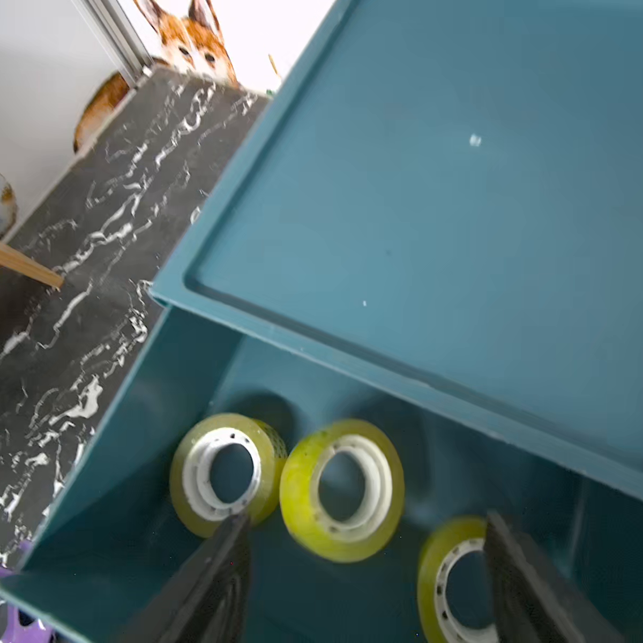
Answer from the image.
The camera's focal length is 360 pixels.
- Estimate how much forward motion is left before the fingertips draw level with the yellow-green tape roll at column 346, row 541. Answer in mm.
- 25 mm
- Tell me how to nudge the arm so it's aiming right at the yellow-green tape roll at column 346, row 541. Answer in mm.
- left by 9 mm and down by 41 mm
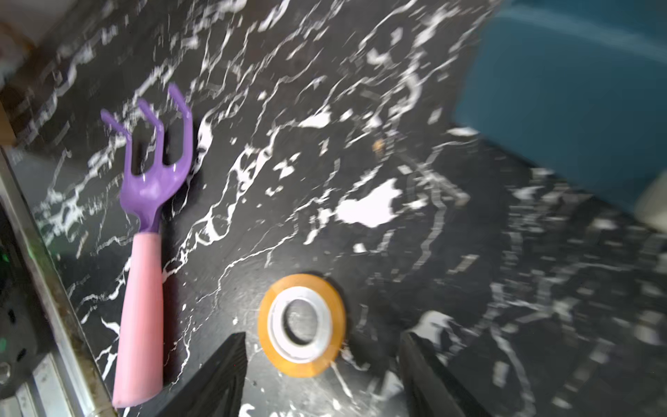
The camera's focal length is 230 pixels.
- Estimate how much forward motion is left before the fingertips draw level with the orange tape roll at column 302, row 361. Answer in mm.
- 22 mm
- Tell me how to nudge the arm so it's aiming right at the orange tape roll. Answer in mm.
- left by 13 mm and down by 44 mm
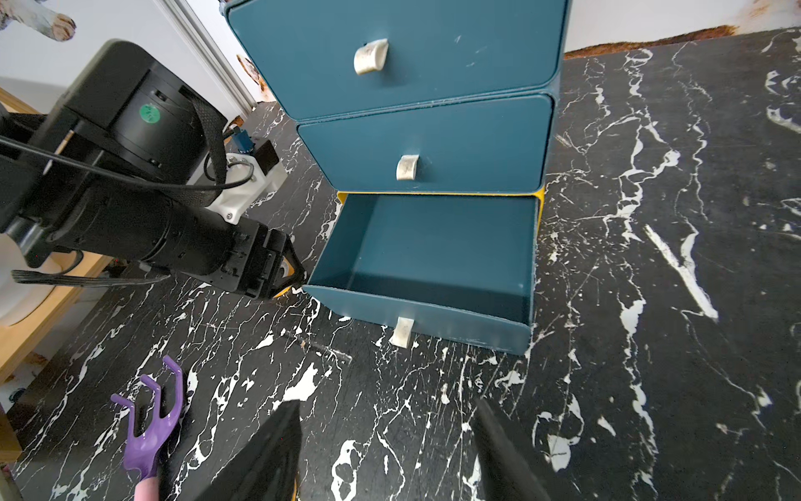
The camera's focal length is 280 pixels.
- Estimate how much forward motion is left before the fingertips draw level with the bottom drawer at column 424, row 258. Answer in mm.
- 202 mm
